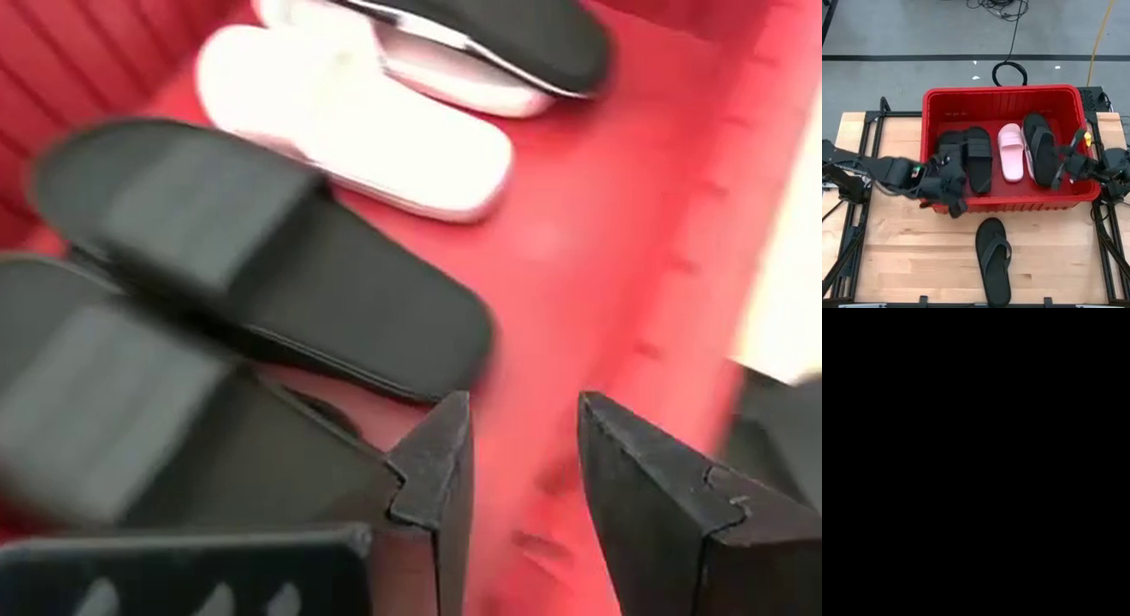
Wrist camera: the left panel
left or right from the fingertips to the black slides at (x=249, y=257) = left
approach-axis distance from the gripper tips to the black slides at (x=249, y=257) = 15.9 centimetres
